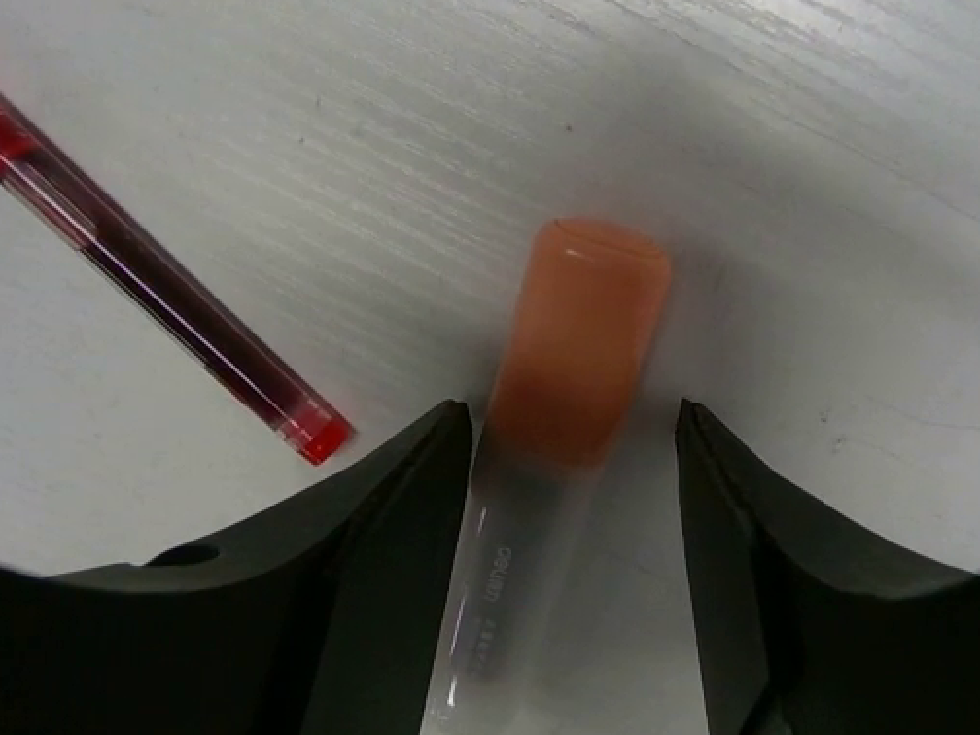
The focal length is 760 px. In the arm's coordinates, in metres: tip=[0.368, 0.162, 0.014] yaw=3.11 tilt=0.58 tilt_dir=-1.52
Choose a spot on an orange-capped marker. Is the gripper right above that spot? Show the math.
Orange-capped marker: pixel (597, 277)
Where the gripper would land: (572, 420)
Error right in the image ≈ 0.006 m
Error up in the image ≈ 0.031 m
Image right, in the arm's axes = (cos(yaw), sin(yaw)) = (cos(3.11), sin(3.11)) = (-1.000, 0.032)
Image up, in the arm's axes = (-sin(yaw), cos(yaw)) = (-0.032, -1.000)
Move = error right × image right + error up × image up = 0.006 × (-1.000, 0.032) + 0.031 × (-0.032, -1.000) = (-0.007, -0.031) m
Goal = tip + move = (0.368, 0.162) + (-0.007, -0.031) = (0.361, 0.131) m
Distance to move = √((-0.007)² + (-0.031)²) = 0.032 m
Lined up (within 0.02 m)? 0.032 ≥ 0.02, so no
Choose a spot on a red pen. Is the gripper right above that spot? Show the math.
Red pen: pixel (24, 160)
Where the gripper would land: (572, 420)
Error right in the image ≈ -0.097 m
Error up in the image ≈ 0.049 m
Image right, in the arm's axes = (cos(yaw), sin(yaw)) = (cos(3.11), sin(3.11)) = (-1.000, 0.032)
Image up, in the arm's axes = (-sin(yaw), cos(yaw)) = (-0.032, -1.000)
Move = error right × image right + error up × image up = -0.097 × (-1.000, 0.032) + 0.049 × (-0.032, -1.000) = (0.095, -0.052) m
Goal = tip + move = (0.368, 0.162) + (0.095, -0.052) = (0.463, 0.110) m
Distance to move = √(0.095² + (-0.052)²) = 0.108 m
Lined up (within 0.02 m)? 0.108 ≥ 0.02, so no
